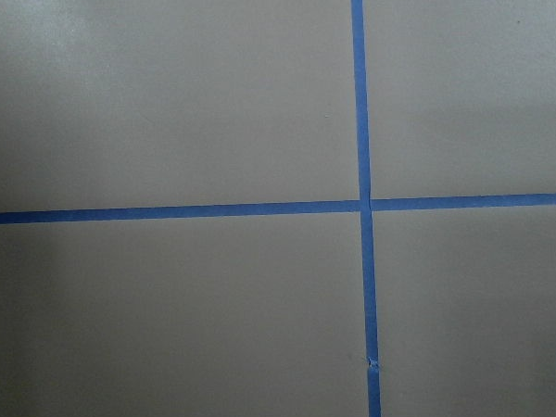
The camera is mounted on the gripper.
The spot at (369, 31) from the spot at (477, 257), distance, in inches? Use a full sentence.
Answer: The actual distance between the spot at (369, 31) and the spot at (477, 257) is close to 8.5 inches.
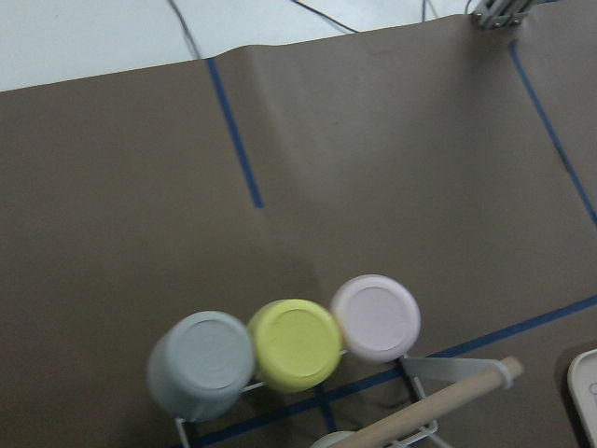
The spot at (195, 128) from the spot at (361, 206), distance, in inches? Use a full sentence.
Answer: The actual distance between the spot at (195, 128) and the spot at (361, 206) is close to 8.1 inches.
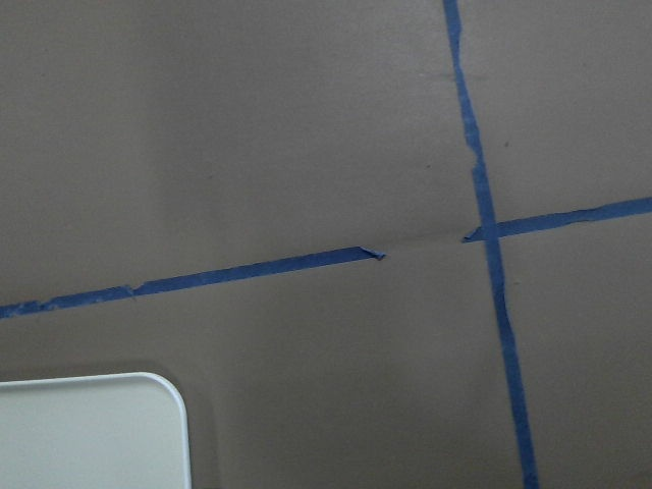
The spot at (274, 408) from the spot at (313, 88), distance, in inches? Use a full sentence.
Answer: The actual distance between the spot at (274, 408) and the spot at (313, 88) is close to 9.3 inches.
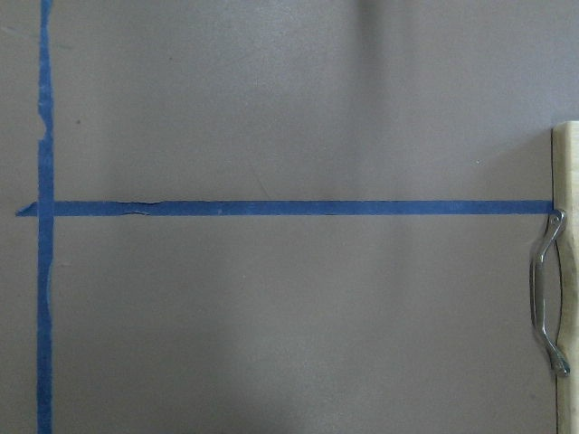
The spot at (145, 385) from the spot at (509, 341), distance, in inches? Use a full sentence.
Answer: The actual distance between the spot at (145, 385) and the spot at (509, 341) is close to 10.2 inches.
